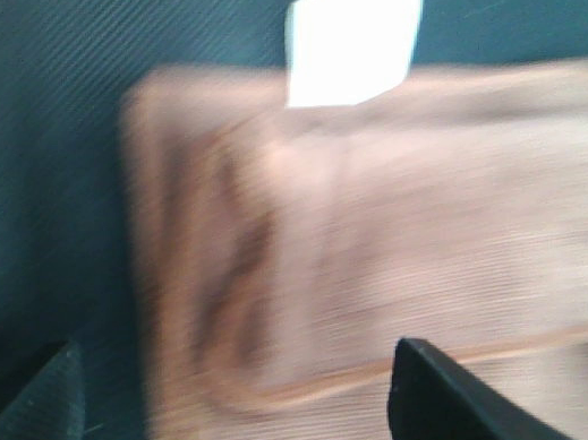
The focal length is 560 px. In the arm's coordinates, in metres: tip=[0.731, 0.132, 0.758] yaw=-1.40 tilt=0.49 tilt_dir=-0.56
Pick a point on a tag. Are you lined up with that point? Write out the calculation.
Tag: pixel (351, 43)
Where the gripper would land: (207, 358)
Error right in the picture ≈ 0.040 m
Error up in the picture ≈ 0.084 m
Picture right, in the arm's axes = (cos(yaw), sin(yaw)) = (cos(-1.40), sin(-1.40)) = (0.170, -0.985)
Picture up, in the arm's axes = (-sin(yaw), cos(yaw)) = (0.985, 0.170)
Move = error right · picture right + error up · picture up = 0.040 · (0.170, -0.985) + 0.084 · (0.985, 0.170) = (0.090, -0.025) m
New position = tip + move = (0.731, 0.132) + (0.090, -0.025) = (0.821, 0.107) m
Length of the move = √(0.090² + (-0.025)²) = 0.093 m
Lined up (within 0.02 m)? 0.093 ≥ 0.02, so no
